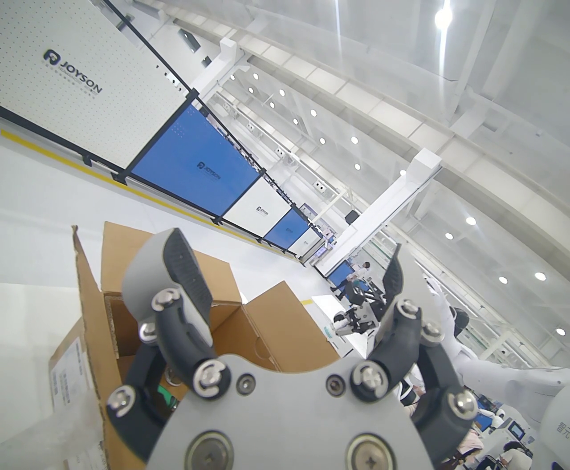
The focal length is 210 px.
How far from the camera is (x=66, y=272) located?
101.6 cm

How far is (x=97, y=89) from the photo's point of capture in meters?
1.490

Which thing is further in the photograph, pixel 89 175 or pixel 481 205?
pixel 481 205

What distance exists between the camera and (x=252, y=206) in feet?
11.930

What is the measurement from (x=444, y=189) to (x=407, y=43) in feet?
11.824

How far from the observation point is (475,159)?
178.77 inches

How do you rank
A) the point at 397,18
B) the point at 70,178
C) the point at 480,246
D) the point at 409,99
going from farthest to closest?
the point at 480,246 → the point at 409,99 → the point at 397,18 → the point at 70,178

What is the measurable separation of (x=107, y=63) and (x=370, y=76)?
19.200 feet

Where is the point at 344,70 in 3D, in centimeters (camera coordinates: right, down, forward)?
(144.7, -452.8, 569.0)

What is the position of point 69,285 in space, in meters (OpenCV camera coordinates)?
(-1.092, 0.249, 0.984)

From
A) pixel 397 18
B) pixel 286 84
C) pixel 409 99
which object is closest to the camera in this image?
pixel 397 18

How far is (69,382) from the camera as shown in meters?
0.240

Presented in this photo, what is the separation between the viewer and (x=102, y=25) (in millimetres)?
1270

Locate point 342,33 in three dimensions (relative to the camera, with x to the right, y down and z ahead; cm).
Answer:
(121.9, -486.2, 485.8)

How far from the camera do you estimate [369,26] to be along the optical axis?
4.310m

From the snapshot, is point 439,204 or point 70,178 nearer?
point 70,178

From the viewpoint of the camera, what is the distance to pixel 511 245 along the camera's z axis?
514.0cm

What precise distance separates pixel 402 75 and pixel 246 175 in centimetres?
455.4

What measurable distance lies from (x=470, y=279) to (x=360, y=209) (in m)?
4.208

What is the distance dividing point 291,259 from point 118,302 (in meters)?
5.348

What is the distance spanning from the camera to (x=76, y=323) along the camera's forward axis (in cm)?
26.8

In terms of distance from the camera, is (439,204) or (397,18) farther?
(439,204)

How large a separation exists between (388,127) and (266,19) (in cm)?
482.8
